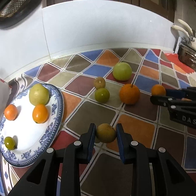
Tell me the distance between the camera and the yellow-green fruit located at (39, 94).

0.162 meters.

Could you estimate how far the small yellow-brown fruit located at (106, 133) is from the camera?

0.102 meters.

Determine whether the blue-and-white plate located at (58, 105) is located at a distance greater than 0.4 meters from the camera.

No.

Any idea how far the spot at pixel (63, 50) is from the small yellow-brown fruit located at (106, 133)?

0.310 meters.

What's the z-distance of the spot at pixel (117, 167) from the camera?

0.101 meters.

